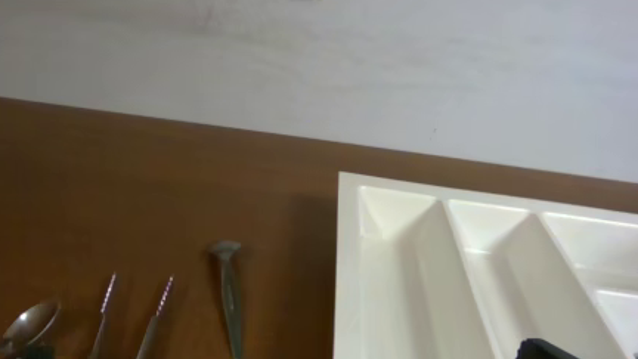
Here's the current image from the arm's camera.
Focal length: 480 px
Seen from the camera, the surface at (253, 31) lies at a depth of 22.3 in.
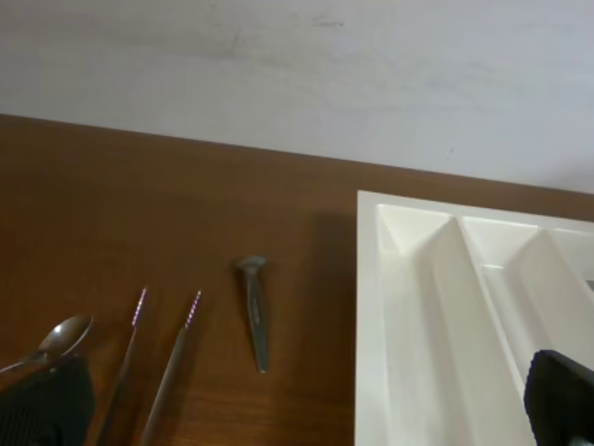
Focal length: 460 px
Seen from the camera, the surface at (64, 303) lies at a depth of 13.4 in.
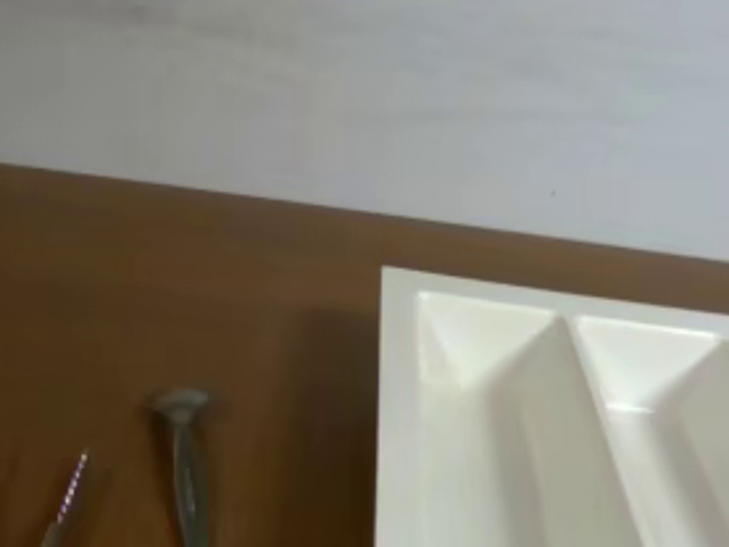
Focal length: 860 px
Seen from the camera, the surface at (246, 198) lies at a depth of 24.2 in.
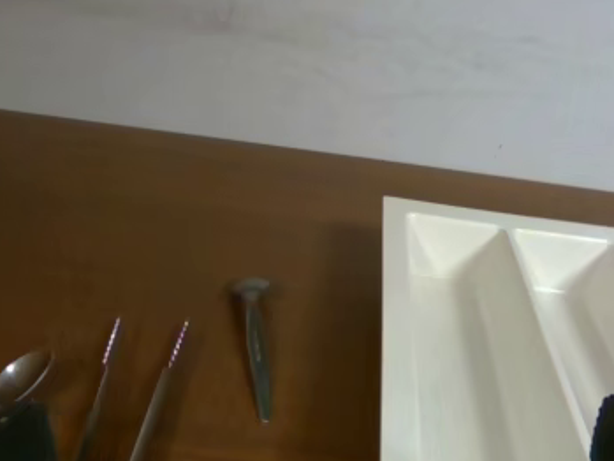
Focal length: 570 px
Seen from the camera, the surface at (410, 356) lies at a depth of 11.0 in.
